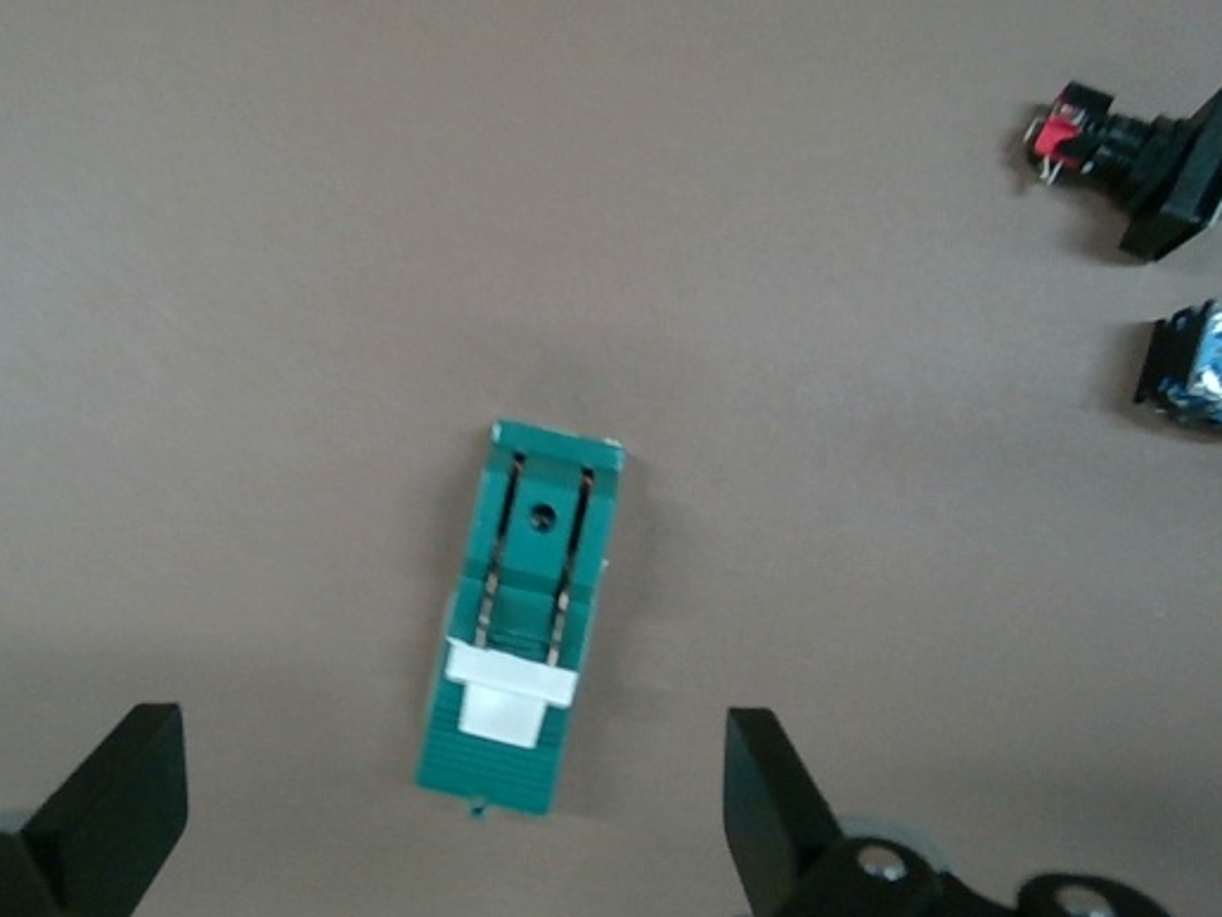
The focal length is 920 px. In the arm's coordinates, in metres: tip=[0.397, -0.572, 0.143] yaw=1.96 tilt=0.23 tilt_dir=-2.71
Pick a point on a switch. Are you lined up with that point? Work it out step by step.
Switch: at (529, 629)
Where the gripper would land: (482, 674)
Error right in the image: about 0.014 m
Error up in the image: about 0.013 m
Image right, in the arm's axes = (cos(yaw), sin(yaw)) = (cos(1.96), sin(1.96)) = (-0.379, 0.925)
Image up, in the arm's axes = (-sin(yaw), cos(yaw)) = (-0.925, -0.379)
Move = error right * image right + error up * image up = 0.014 * (-0.379, 0.925) + 0.013 * (-0.925, -0.379) = (-0.017, 0.008) m
Goal = tip + move = (0.397, -0.572) + (-0.017, 0.008) = (0.380, -0.564) m
Length of the move = sqrt((-0.017)^2 + 0.008^2) = 0.019 m
Lined up (within 0.02 m)? 0.019 < 0.02, so yes
